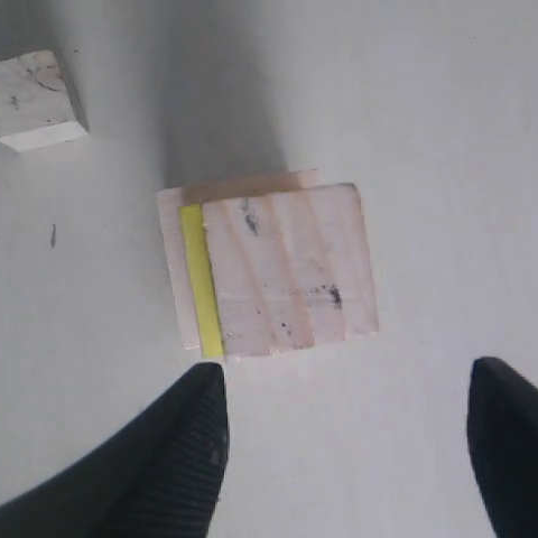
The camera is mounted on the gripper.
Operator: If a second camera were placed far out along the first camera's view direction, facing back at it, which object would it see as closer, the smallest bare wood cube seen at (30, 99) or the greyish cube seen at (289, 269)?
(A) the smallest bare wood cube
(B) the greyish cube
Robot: (A) the smallest bare wood cube
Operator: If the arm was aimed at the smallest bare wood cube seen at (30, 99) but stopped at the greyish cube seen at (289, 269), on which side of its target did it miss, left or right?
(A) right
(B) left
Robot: (A) right
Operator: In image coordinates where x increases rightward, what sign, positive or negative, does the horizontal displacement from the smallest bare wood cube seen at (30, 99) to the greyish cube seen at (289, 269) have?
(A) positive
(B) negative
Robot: (A) positive
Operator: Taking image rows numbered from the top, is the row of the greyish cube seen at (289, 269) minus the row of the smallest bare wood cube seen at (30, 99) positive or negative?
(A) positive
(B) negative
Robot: (A) positive
